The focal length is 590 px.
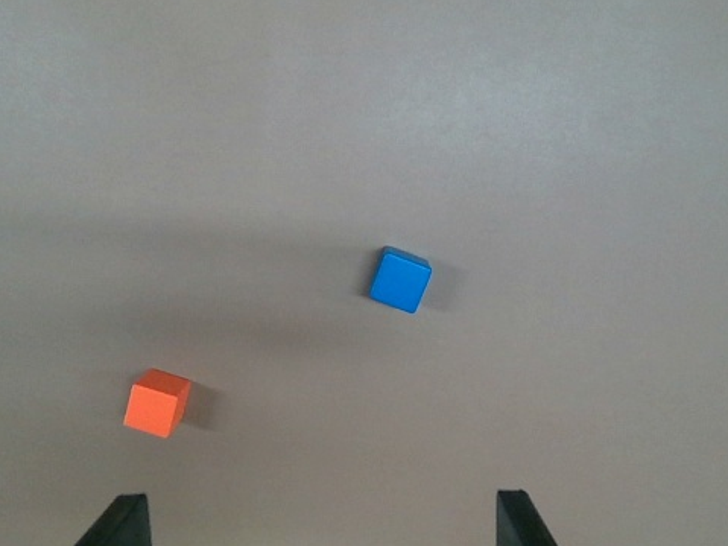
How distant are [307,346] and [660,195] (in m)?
0.40

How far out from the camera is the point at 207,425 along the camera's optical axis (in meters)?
0.67

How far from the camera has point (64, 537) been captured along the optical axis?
70.6 centimetres

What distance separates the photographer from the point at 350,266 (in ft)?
2.07

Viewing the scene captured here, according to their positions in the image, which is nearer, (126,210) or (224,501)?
(126,210)

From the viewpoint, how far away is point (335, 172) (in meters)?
0.61

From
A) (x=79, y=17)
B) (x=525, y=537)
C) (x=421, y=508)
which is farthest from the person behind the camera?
(x=421, y=508)

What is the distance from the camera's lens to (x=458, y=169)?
0.61 metres

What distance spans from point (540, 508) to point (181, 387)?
1.427ft

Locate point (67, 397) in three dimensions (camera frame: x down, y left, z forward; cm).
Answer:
(14.4, 34.2, 66.9)

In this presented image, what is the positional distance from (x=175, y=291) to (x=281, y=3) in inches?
12.47

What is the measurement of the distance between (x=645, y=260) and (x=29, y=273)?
26.19 inches

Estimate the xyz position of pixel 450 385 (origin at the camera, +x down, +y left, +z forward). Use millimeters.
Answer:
(125, -96, 652)

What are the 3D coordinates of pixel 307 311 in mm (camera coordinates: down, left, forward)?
(42, 61, 641)

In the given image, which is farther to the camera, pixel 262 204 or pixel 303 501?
pixel 303 501

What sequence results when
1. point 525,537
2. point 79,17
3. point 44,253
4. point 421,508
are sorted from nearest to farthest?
1. point 525,537
2. point 79,17
3. point 44,253
4. point 421,508

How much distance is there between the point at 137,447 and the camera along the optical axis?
67.9 cm

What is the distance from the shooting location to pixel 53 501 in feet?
2.28

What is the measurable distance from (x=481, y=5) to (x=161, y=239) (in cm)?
40.4

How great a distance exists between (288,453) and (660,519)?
1.449 ft

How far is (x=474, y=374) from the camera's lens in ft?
2.13

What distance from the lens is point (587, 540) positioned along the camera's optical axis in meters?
0.69

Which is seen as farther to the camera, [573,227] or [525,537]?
[573,227]
